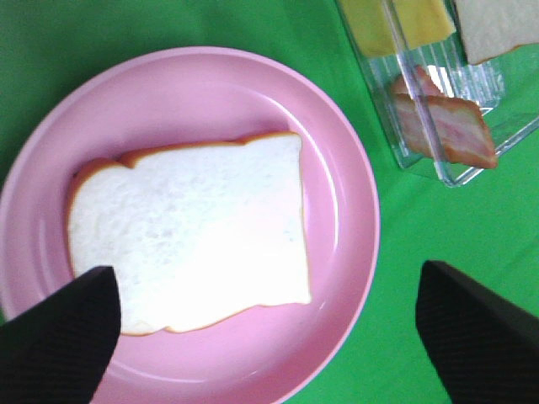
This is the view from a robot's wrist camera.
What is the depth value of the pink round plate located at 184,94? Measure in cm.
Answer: around 22.6 cm
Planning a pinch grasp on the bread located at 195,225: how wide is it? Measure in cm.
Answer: around 12.4 cm
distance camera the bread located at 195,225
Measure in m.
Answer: around 0.220 m
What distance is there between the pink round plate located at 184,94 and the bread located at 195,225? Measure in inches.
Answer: around 2.8 in
